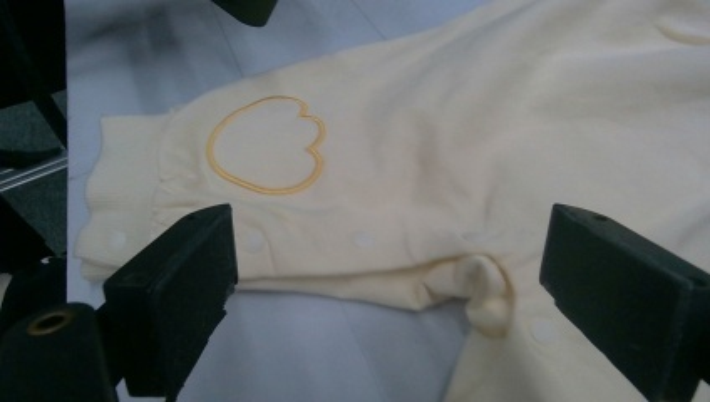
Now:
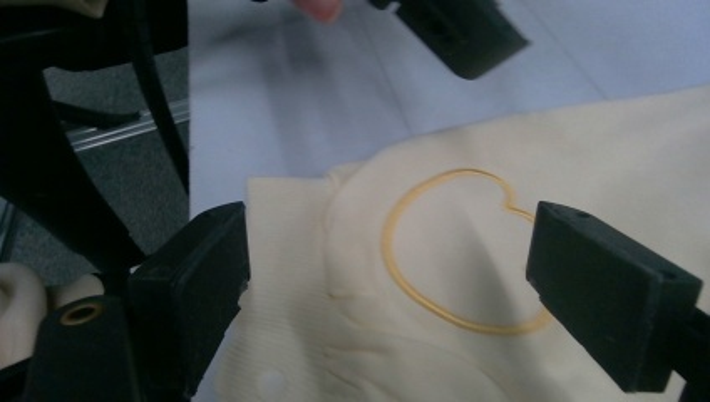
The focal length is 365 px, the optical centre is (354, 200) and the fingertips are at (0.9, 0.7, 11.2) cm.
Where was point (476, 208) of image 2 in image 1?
[278, 120]
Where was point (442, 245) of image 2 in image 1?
[251, 145]
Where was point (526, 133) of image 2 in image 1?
[321, 68]
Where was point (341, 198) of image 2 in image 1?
[174, 121]
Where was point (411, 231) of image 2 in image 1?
[228, 139]
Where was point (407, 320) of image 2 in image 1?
[221, 193]
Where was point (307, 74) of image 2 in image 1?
[165, 54]
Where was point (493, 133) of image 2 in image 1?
[297, 71]
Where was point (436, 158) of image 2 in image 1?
[252, 91]
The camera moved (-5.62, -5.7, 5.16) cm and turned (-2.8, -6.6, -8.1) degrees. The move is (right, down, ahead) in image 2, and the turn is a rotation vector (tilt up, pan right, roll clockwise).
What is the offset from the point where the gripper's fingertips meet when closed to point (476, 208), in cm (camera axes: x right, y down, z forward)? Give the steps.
Same point in image 1: (278, 120)
Lens distortion: small
With the camera's turn undone = (278, 120) rotated by (2.8, 6.6, 8.1) degrees = (333, 96)
Shift in x = 333 - 476 = -143 px
Pixels from centre = 333 - 354 = -21 px
Depth = (focal length * move right - pixels from centre * move ahead) / shift = (365 * (-5.62) - (-21) * 5.16) / (-143) = (-2051.3 - (-108.36)) / (-143) = -1942.94 / (-143) = 13.6 cm
Right of the camera = (x - centre x) * depth / focal length = (476 - 354) * 13.6 / 365 = 4.5 cm
Down from the camera = (y - centre y) * depth / focal length = (208 - 200) * 13.6 / 365 = 0.3 cm
From the fingertips = (right, down, depth) - fingertips = (4.5, 0.3, 13.6) - (0.9, 0.7, 11.2) = (3.6, -0.4, 2.4) cm
If I closed now, would that point be between the fingertips? no
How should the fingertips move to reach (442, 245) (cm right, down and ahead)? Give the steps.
Same point in image 1: (251, 145)
Lens distortion: small
With the camera's turn undone = (251, 145) rotated by (2.8, 6.6, 8.1) degrees = (304, 117)
Shift in x = 304 - 442 = -138 px
Pixels from centre = 304 - 354 = -50 px
Depth = (focal length * move right - pixels from centre * move ahead) / shift = (365 * (-5.62) - (-50) * 5.16) / (-138) = (-2051.3 - (-258)) / (-138) = -1793.3 / (-138) = 13.0 cm
Right of the camera = (x - centre x) * depth / focal length = (442 - 354) * 13.0 / 365 = 3.1 cm
Down from the camera = (y - centre y) * depth / focal length = (245 - 200) * 13.0 / 365 = 1.6 cm
From the fingertips = (right, down, depth) - fingertips = (3.1, 1.6, 13.0) - (0.9, 0.7, 11.2) = (2.2, 0.9, 1.8) cm
If I closed now, would that point be between the fingertips? maybe
